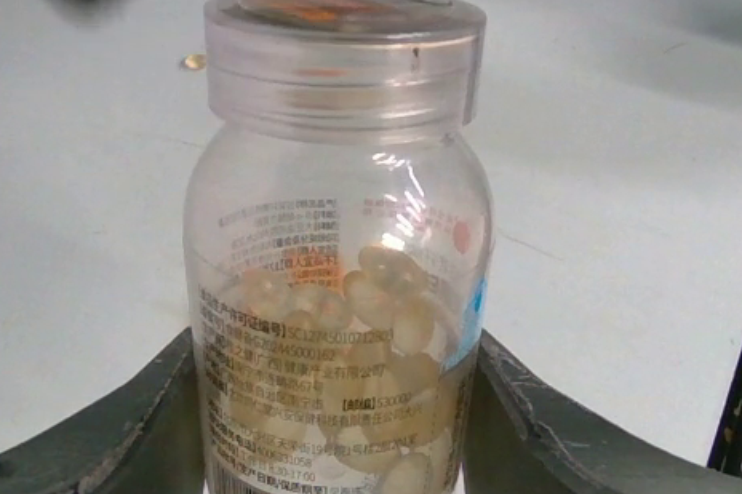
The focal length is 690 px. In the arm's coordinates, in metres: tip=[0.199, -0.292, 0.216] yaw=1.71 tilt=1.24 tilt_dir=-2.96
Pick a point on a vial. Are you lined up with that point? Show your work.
Vial: pixel (339, 200)
Spot straight below the gripper: (344, 344)
Error right in the picture ≈ 0.007 m
Error up in the picture ≈ 0.006 m
Picture right, in the arm's axes = (cos(yaw), sin(yaw)) = (cos(1.71), sin(1.71)) = (-0.139, 0.990)
Picture up, in the arm's axes = (-sin(yaw), cos(yaw)) = (-0.990, -0.139)
Move = error right × picture right + error up × picture up = 0.007 × (-0.139, 0.990) + 0.006 × (-0.990, -0.139) = (-0.007, 0.006) m
New position = tip + move = (0.199, -0.292) + (-0.007, 0.006) = (0.192, -0.286) m
Length of the move = √((-0.007)² + 0.006²) = 0.009 m
Lined up (within 0.02 m)? 0.009 < 0.02, so yes
